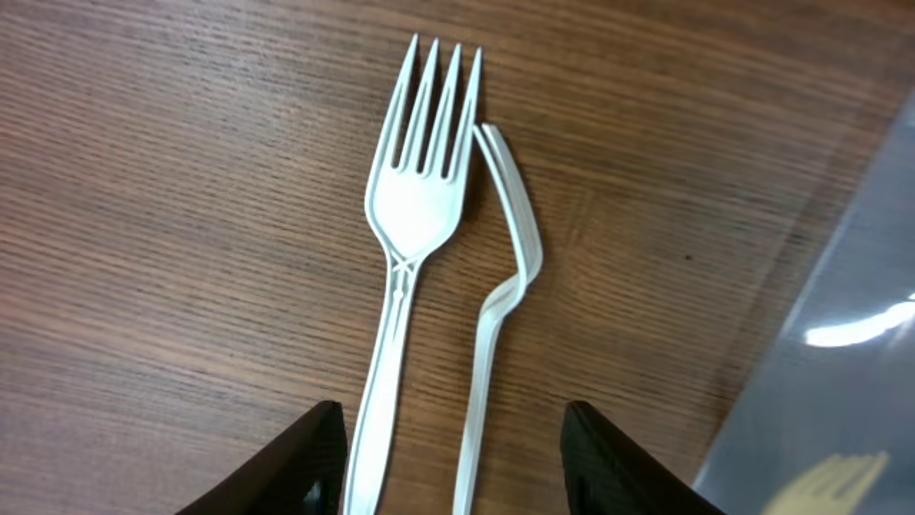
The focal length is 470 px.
Query: Say the move that gets the fingers lined up with the white fork near (415, 195). Answer in a sentence.
Result: Pointing the fingers straight at the white fork near (415, 195) calls for a shift of 12 millimetres left and 29 millimetres up.
Query: How far does the hand need to go straight ahead to be even with the white fork near (415, 195)? Answer in a sentence.
Result: Along where the gripper points, the separation between its tips and the white fork near (415, 195) is 60 millimetres.
